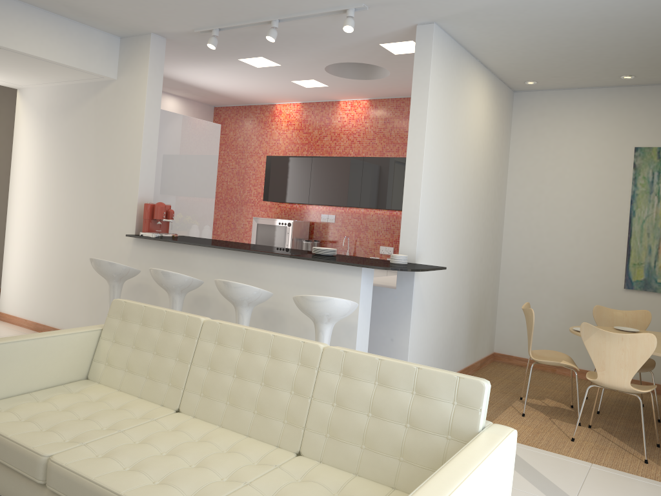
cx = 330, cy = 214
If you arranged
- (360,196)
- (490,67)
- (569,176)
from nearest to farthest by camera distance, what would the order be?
1. (490,67)
2. (569,176)
3. (360,196)

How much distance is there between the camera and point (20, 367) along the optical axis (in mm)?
3086

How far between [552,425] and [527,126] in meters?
3.44

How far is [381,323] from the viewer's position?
4809mm

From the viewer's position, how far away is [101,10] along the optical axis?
199 inches

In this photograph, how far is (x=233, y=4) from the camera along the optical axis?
4.64 metres

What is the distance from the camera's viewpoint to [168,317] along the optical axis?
3257 mm

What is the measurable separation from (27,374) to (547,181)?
18.1 ft

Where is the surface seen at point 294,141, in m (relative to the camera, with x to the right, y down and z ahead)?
(-0.54, -1.08, 8.48)

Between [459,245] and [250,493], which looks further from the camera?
[459,245]

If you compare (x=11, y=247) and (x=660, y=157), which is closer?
(x=660, y=157)

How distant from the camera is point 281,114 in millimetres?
8620

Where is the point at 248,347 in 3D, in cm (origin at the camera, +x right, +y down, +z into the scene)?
(-42, 68, 292)

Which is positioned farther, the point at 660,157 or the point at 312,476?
the point at 660,157

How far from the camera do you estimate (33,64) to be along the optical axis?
5.48 m

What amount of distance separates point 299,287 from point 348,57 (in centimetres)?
264

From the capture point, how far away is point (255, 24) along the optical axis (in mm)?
5082

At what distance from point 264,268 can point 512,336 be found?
11.3ft

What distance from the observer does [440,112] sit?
4.90 metres

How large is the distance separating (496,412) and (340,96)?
4629 mm

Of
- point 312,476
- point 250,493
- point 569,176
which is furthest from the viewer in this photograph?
point 569,176

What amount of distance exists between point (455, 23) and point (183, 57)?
3.21 metres

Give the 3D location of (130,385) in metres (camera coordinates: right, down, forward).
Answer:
(-1.13, 0.97, 3.23)
